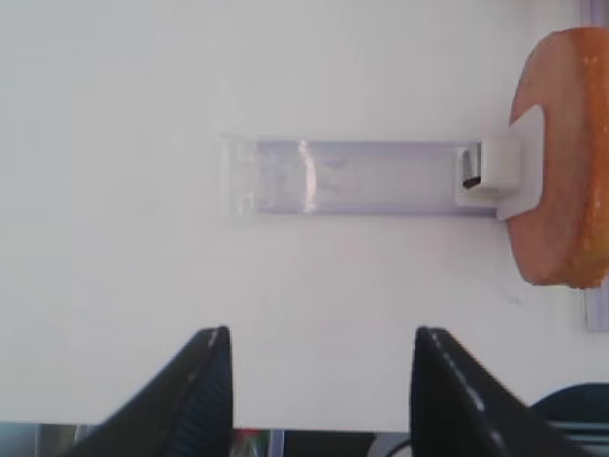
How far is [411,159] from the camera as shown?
0.931 feet

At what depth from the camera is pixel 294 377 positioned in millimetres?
283

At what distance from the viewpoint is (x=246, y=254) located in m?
0.286

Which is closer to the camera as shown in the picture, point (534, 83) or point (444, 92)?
point (534, 83)

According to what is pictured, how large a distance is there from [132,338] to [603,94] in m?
0.215

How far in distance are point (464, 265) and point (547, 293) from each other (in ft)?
0.127

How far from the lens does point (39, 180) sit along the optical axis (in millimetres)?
291

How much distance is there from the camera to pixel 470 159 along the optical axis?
252 mm

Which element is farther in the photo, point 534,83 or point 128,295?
point 128,295

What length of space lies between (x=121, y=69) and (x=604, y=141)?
0.692ft

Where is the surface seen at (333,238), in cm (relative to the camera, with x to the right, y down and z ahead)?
(1.3, 0.4, 28.5)

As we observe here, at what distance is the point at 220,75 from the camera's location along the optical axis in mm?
289

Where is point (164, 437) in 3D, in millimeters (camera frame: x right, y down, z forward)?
(-17, 26, 79)

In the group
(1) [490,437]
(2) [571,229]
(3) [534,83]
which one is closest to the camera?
(1) [490,437]

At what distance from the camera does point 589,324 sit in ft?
0.917

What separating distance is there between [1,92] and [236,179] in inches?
4.60

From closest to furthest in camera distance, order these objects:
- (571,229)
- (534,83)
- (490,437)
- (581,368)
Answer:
1. (490,437)
2. (571,229)
3. (534,83)
4. (581,368)

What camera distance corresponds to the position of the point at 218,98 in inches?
11.37

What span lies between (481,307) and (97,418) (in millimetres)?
180

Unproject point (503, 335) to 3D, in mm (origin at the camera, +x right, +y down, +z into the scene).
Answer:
(89, 48, 280)

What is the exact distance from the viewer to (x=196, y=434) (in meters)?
0.092

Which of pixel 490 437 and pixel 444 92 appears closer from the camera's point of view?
pixel 490 437

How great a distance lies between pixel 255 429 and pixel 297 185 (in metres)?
0.112
